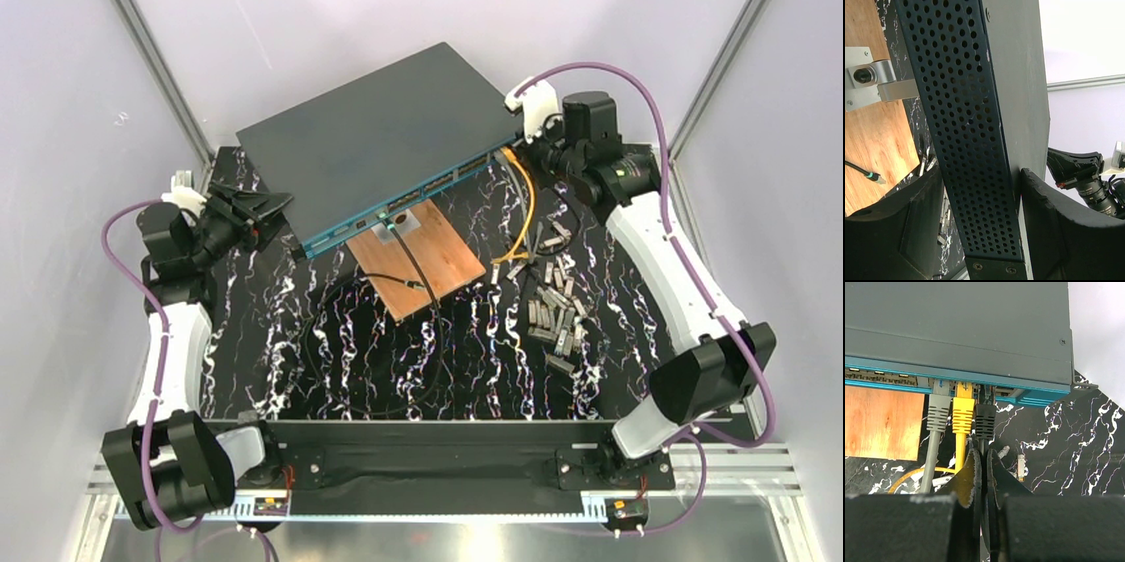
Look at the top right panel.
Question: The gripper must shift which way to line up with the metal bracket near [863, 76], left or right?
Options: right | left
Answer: left

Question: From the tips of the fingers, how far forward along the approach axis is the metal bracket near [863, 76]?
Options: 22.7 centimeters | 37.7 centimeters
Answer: 22.7 centimeters

